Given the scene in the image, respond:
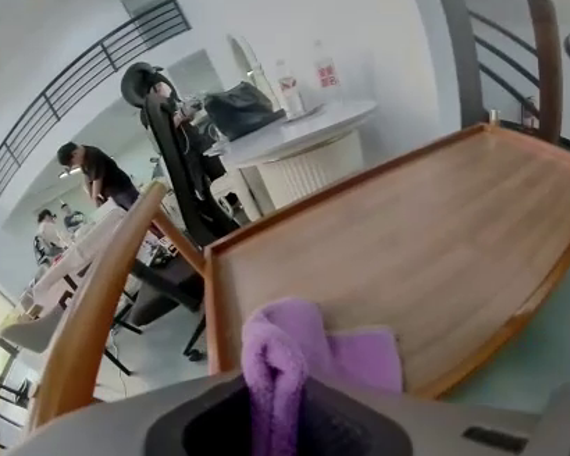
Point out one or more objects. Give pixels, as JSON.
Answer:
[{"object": "cloth", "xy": [289, 371]}]

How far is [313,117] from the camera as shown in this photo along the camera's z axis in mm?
542

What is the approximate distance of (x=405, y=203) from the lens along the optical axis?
9.20 inches

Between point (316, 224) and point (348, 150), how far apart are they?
0.293 m

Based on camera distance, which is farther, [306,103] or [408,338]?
[306,103]

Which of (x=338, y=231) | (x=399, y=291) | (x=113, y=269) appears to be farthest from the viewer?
(x=338, y=231)

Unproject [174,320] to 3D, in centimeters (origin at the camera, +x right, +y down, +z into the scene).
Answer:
(-73.4, 59.5, 117.7)

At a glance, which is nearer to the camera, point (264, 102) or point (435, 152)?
point (435, 152)

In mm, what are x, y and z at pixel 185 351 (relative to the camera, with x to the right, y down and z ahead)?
(-491, 595, 844)

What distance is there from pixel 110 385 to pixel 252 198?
4.855 feet

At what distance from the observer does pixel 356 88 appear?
735 mm

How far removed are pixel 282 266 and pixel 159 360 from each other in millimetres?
1228

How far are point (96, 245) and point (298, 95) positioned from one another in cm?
134.2

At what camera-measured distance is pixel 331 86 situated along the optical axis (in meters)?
0.616

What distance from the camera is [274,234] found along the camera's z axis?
0.276m

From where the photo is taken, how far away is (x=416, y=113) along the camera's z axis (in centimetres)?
55.1

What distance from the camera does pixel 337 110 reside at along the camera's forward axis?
512 mm

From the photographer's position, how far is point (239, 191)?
43.73 inches
